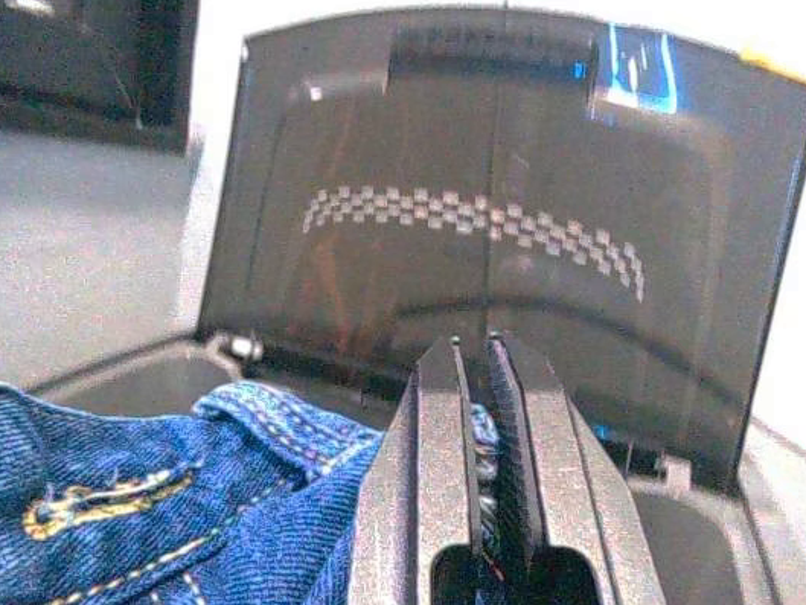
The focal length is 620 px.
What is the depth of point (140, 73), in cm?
64.6
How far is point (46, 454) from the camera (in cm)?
10.6
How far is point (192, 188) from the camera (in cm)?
70.5
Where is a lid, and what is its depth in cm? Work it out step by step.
Pixel: (576, 183)
Endpoints: (230, 151), (777, 280)
Size in the image = √((777 − 230)² + (280 − 151)²) = 562 px
True size ≈ 41.4 cm
Distance = focal length × true size ÷ size in the image = 620 × 41.4 ÷ 562 = 45.7 cm
